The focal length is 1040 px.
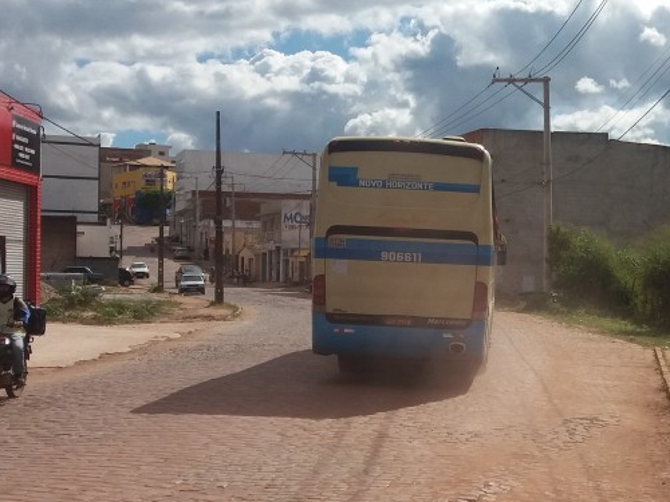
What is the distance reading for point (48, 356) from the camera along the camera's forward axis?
1990 cm

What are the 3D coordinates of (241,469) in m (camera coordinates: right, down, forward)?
(-0.80, 1.87, 8.91)

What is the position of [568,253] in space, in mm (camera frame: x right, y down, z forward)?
(9260, 105, 40922)

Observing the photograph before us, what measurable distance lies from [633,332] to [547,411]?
673 inches

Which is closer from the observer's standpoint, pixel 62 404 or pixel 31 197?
pixel 62 404

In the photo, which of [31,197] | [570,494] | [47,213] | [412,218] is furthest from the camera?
[47,213]

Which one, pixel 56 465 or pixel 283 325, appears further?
pixel 283 325

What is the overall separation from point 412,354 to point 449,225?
1.91m

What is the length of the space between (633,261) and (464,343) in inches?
991

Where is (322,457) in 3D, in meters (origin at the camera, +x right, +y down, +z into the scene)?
(-0.12, 1.91, 9.59)

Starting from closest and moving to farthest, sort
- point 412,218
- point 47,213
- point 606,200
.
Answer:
point 412,218, point 606,200, point 47,213

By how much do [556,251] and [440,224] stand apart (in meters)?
28.0

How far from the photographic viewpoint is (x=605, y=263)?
39.4 metres

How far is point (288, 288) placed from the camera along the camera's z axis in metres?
75.1

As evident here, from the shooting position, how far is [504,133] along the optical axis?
52.5 meters

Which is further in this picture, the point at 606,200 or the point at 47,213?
the point at 47,213

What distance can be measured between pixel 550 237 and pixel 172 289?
34333 mm

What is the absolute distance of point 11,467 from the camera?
883 centimetres

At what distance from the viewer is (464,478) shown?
348 inches

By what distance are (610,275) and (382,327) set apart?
86.5ft

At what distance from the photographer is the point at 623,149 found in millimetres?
53037

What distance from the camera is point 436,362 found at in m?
16.5

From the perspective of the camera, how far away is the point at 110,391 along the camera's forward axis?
1444cm
